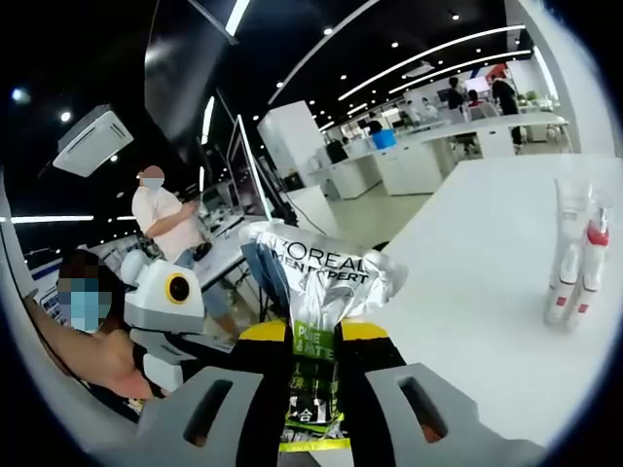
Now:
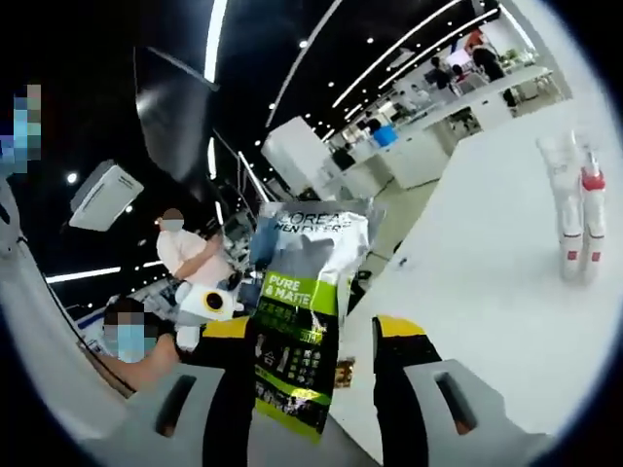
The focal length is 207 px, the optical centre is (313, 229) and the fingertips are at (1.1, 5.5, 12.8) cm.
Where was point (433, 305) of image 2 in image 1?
[412, 320]
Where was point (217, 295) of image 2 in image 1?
[183, 280]
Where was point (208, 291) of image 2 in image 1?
[173, 273]
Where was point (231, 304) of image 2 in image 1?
[198, 292]
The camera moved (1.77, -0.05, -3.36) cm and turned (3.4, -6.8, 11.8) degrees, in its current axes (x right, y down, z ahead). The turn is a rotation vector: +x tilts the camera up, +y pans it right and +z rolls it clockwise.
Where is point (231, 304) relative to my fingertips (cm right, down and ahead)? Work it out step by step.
In image 1: (198, 292)
Lens distortion: too large to triangulate
Depth: about 23.0 cm
Right of the camera: about -10.2 cm
Down from the camera: about 9.3 cm
Offset = (right, down, depth) - fingertips = (-10.2, 9.3, 23.0) - (1.1, 5.5, 12.8) = (-11.3, 3.8, 10.2) cm
Between the fingers? no
